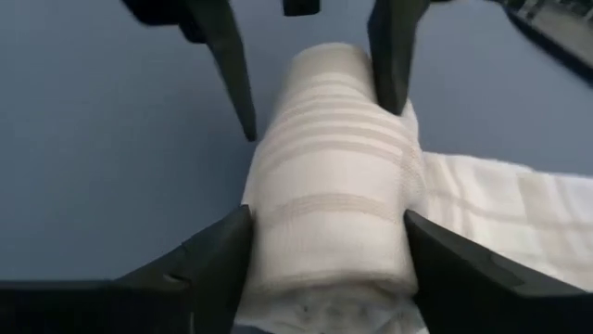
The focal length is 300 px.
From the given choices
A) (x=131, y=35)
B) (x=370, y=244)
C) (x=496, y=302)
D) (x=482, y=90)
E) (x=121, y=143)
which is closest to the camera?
(x=496, y=302)

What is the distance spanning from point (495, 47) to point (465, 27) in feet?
0.155

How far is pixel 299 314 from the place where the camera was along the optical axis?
0.100m

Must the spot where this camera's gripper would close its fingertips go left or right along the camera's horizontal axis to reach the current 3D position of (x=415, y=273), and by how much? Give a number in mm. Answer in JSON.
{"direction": "right", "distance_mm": 25}

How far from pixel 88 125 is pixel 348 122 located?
0.439 ft

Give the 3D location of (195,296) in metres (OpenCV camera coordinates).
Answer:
(-0.020, 0.025, 0.060)

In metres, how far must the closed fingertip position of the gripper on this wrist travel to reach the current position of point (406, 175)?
0.035

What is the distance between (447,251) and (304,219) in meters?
0.042

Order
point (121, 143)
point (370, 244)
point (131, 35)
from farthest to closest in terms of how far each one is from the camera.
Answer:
1. point (131, 35)
2. point (121, 143)
3. point (370, 244)

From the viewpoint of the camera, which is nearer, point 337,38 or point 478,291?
point 478,291

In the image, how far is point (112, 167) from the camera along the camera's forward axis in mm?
144

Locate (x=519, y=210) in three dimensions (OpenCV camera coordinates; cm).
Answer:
(13.9, 2.6, 18.7)

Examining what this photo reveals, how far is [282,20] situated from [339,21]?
6.5cm

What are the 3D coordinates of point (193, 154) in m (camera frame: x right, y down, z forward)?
(-0.056, -0.008, 0.162)

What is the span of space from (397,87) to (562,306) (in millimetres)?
103

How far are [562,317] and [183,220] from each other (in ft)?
0.426

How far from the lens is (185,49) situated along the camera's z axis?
0.218 metres

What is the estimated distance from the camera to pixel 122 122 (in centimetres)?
16.4

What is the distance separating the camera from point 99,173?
0.462 ft

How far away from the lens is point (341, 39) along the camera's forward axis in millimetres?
284

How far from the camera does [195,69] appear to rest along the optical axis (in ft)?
0.683

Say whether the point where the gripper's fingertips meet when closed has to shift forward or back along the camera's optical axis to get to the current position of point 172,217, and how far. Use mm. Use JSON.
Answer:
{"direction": "forward", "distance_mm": 27}

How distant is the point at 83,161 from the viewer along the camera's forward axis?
0.467ft

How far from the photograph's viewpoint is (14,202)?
124 millimetres

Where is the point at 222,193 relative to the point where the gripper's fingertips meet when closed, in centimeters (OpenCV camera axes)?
(-4.8, -0.6, 4.3)

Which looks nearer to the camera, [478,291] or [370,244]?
[478,291]

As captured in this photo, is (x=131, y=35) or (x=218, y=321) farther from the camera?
(x=131, y=35)
